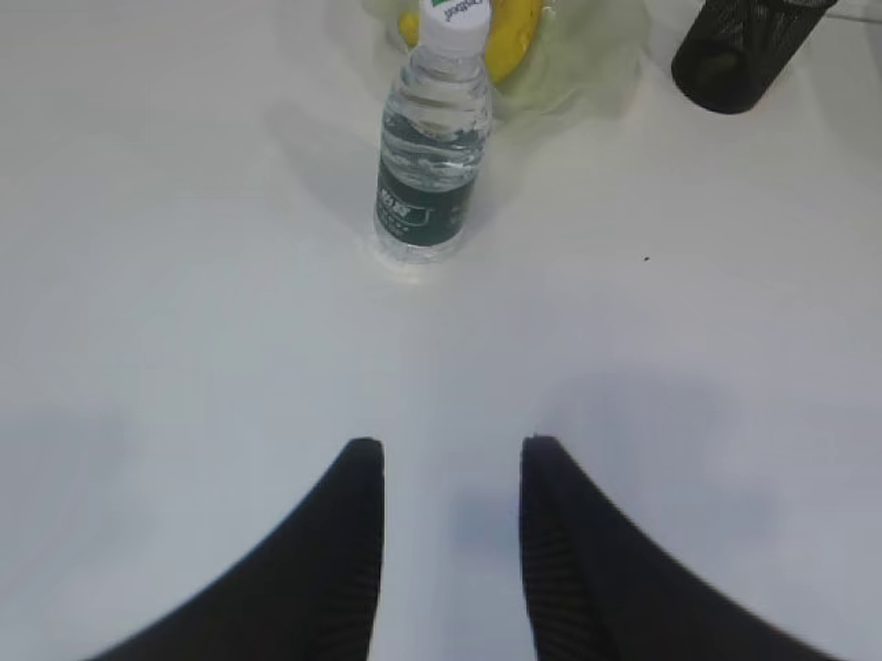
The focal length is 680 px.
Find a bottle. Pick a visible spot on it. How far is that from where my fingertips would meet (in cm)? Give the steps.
Where the fingertips would meet: at (454, 486), depth ≈ 12.0 cm
Bottle: at (434, 152), depth ≈ 35.1 cm
Forward = object depth - fingertip depth = 35.1 - 12.0 = 23.1 cm
Right of the fingertips ≈ -0.6 cm
Down from the fingertips ≈ -11.3 cm
Total distance = √(forward² + right² + down²) = √(23.1² + (-0.6)² + (-11.3)²) = 25.7 cm
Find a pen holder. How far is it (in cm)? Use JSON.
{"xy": [744, 48], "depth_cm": 50.9}
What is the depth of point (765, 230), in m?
0.504
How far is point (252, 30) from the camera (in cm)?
51.6
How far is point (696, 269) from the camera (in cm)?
47.8
